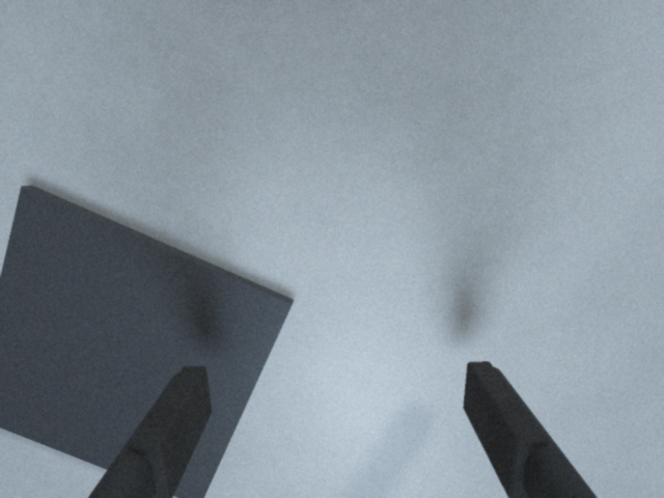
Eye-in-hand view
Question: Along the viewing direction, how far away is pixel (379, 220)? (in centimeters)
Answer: About 11.4 cm

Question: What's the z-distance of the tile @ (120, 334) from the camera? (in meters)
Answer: About 0.123 m

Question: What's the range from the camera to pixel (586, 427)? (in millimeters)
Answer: About 129 mm

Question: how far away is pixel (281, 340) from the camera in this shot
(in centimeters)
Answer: About 12.6 cm

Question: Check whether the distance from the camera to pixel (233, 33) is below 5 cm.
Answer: No

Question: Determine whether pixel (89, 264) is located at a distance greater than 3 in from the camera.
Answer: Yes

